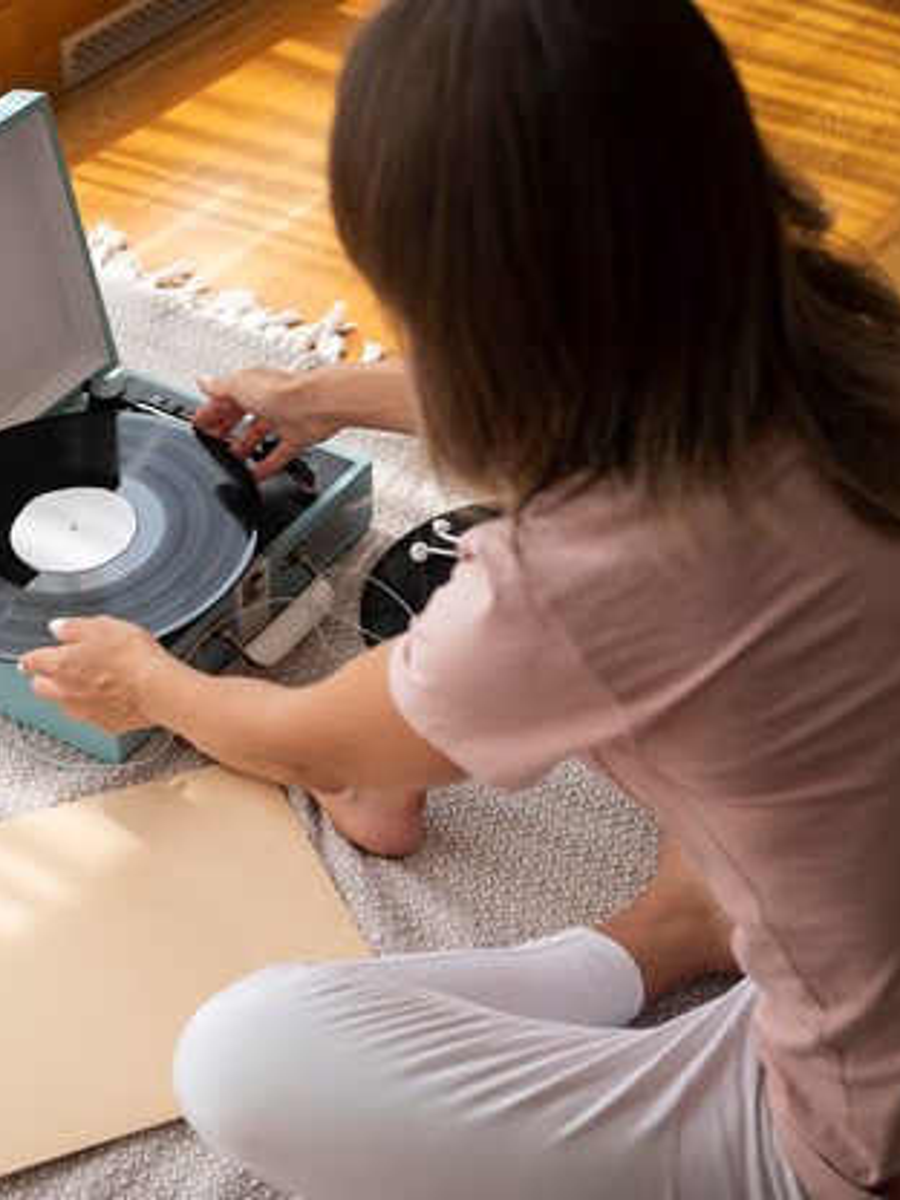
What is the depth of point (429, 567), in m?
1.74
